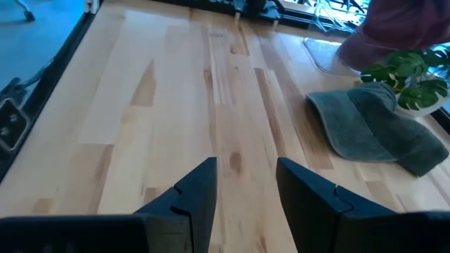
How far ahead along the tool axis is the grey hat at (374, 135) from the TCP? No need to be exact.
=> ~0.24 meters.
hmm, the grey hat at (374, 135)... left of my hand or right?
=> Right.
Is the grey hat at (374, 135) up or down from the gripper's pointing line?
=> Down.
